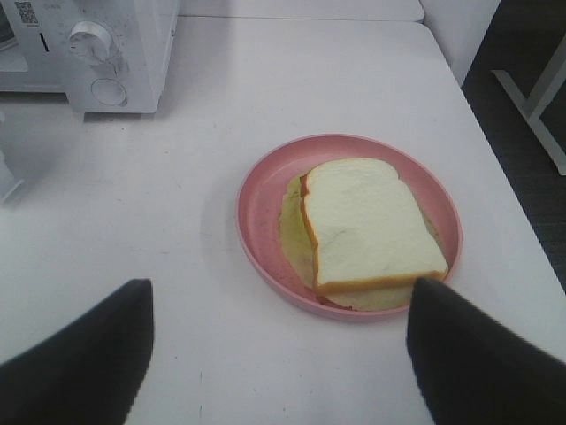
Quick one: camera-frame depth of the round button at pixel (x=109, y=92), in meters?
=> 0.481 m
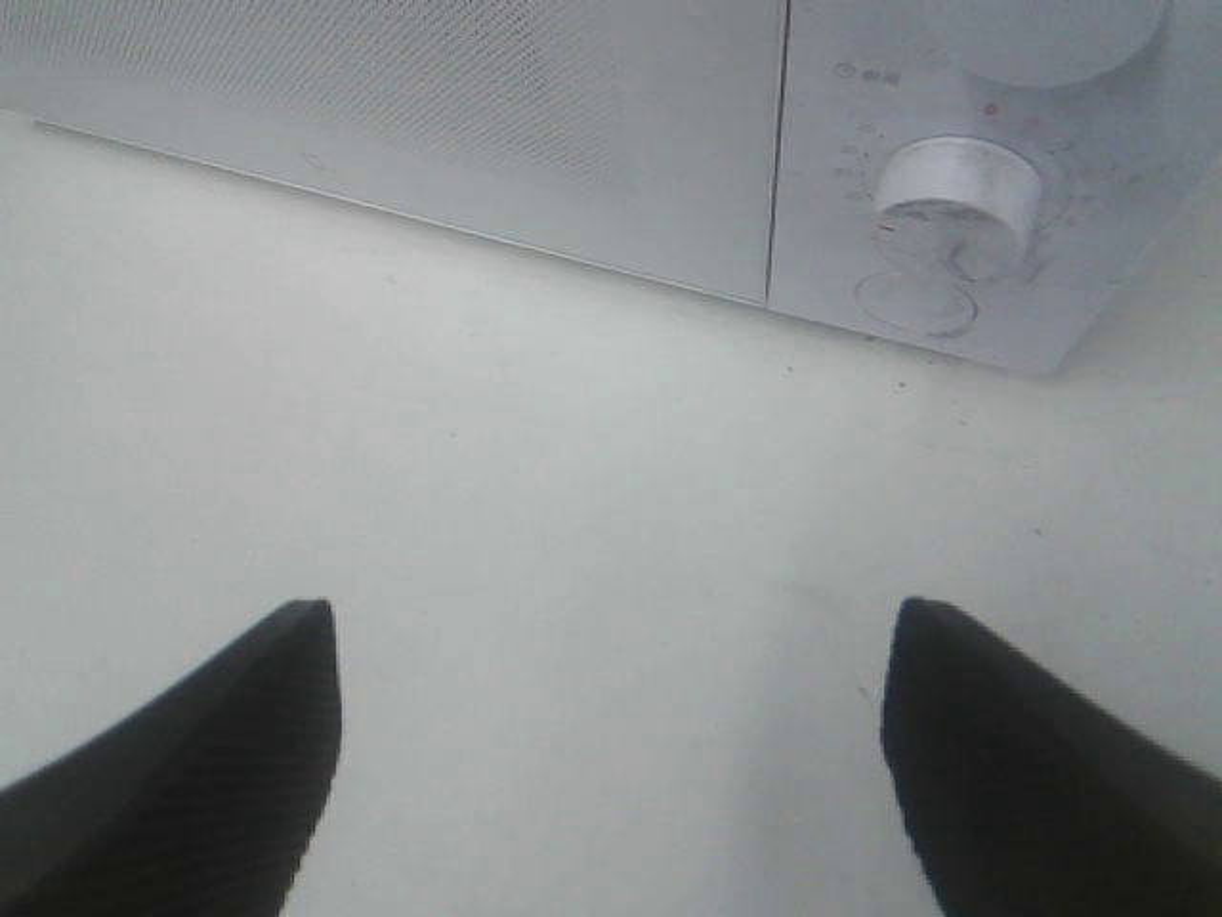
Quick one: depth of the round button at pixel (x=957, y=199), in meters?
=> 0.217 m
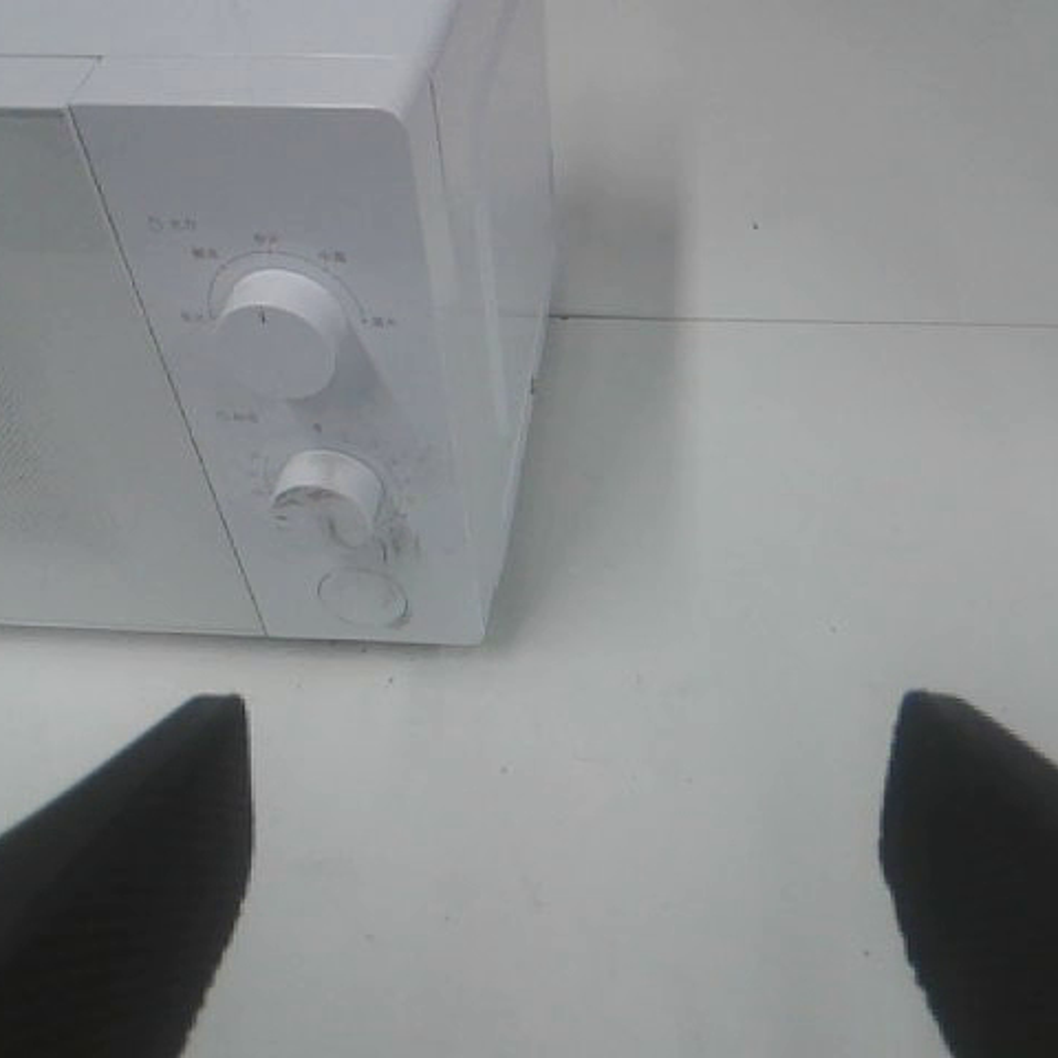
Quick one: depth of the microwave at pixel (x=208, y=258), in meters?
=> 0.327 m
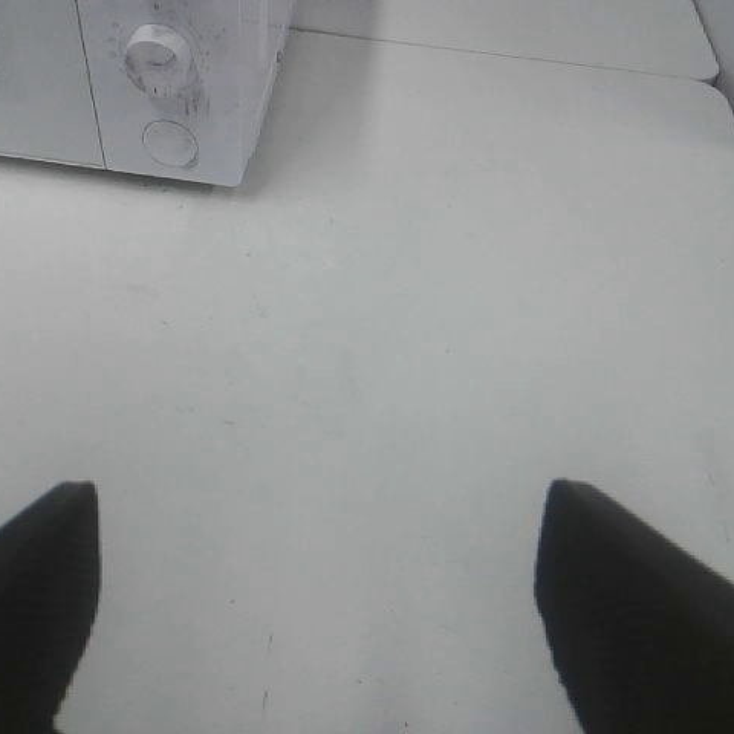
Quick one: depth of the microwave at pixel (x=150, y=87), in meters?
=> 0.446 m
